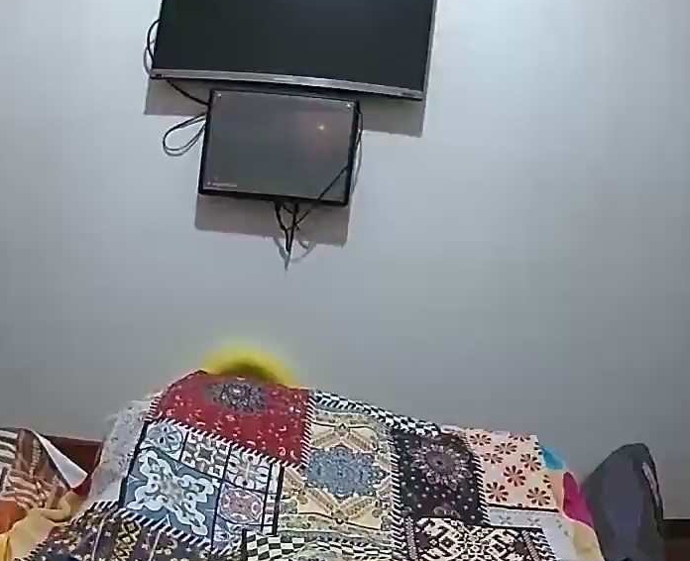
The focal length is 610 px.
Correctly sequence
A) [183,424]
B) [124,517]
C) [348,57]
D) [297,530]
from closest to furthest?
[124,517], [297,530], [183,424], [348,57]

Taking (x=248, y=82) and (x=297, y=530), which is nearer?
(x=297, y=530)

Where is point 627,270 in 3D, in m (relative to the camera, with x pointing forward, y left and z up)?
(1.723, -0.855, 0.057)

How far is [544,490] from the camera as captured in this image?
0.927 metres

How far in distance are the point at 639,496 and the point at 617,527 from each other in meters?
0.133

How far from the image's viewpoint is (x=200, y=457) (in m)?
0.817

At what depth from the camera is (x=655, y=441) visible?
5.880 feet

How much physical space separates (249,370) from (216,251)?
0.348m

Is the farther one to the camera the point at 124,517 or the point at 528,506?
the point at 528,506

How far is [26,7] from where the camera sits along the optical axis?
5.081ft

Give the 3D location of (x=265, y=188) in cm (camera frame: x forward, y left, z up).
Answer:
(157.5, 20.6, 24.2)

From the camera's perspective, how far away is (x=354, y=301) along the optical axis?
1.693 metres

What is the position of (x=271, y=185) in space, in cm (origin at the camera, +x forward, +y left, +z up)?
(157.6, 19.1, 25.0)

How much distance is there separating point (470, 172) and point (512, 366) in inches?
22.59

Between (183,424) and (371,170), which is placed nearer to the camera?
(183,424)

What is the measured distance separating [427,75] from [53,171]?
108.7 centimetres

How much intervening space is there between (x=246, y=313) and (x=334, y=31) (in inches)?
32.06

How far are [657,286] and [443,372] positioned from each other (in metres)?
0.740

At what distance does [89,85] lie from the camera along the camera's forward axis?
1588 mm

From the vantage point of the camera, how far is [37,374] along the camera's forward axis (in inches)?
65.24

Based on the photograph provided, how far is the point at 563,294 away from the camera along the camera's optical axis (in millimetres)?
1721

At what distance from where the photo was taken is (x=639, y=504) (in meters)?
1.534

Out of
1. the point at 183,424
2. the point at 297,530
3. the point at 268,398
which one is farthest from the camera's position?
the point at 268,398
